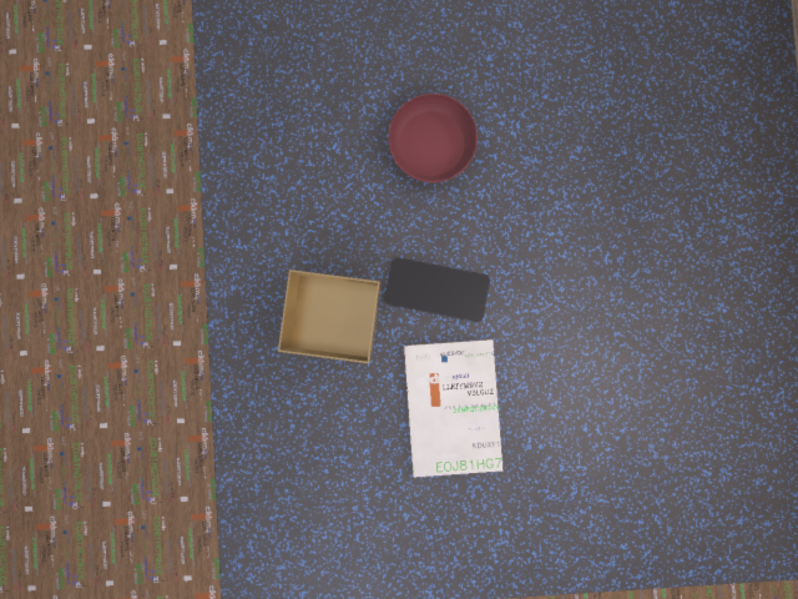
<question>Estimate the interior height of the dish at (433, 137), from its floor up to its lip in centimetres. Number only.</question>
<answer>2.5</answer>
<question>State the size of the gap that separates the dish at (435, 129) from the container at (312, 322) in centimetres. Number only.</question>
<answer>16.4</answer>
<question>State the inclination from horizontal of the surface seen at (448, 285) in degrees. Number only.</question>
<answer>0</answer>
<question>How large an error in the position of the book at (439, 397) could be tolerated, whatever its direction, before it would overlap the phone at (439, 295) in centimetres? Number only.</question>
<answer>2.9</answer>
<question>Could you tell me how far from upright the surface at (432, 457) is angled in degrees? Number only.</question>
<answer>90</answer>
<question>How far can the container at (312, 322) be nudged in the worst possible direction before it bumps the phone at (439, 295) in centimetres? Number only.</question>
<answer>0.8</answer>
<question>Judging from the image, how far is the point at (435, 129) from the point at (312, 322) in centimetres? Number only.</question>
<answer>35.4</answer>
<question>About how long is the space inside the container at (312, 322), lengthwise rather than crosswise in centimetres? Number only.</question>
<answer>12.4</answer>
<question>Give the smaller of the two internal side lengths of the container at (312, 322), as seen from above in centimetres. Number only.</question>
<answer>11.1</answer>
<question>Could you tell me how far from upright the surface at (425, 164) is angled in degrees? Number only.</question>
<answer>90</answer>
